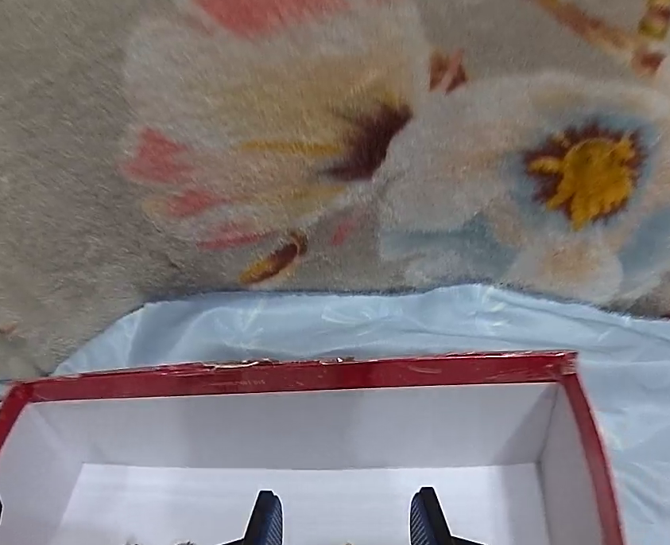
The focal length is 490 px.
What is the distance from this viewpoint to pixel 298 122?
0.246m

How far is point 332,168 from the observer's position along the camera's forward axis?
0.265m

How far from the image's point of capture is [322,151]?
0.258 metres

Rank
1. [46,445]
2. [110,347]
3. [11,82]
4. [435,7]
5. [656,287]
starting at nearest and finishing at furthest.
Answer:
1. [435,7]
2. [11,82]
3. [46,445]
4. [656,287]
5. [110,347]

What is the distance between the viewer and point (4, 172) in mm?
265

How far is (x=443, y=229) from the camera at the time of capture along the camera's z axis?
0.291m

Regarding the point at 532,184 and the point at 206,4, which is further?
the point at 532,184

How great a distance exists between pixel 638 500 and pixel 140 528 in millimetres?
302

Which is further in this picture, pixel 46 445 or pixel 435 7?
pixel 46 445

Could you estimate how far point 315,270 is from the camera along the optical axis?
0.318 meters

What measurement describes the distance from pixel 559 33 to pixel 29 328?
0.420 metres

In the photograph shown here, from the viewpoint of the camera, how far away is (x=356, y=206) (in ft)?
0.924

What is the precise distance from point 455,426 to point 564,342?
0.096m

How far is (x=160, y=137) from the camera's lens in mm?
253

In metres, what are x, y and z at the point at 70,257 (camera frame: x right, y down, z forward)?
(-0.187, -0.019, 0.318)

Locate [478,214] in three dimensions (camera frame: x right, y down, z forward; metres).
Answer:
(0.082, -0.036, 0.278)

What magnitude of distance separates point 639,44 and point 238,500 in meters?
0.331

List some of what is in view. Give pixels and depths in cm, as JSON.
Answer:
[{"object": "red-rimmed box", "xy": [296, 372], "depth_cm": 22.7}, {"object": "grey floral blanket", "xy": [264, 90], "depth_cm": 23.4}]
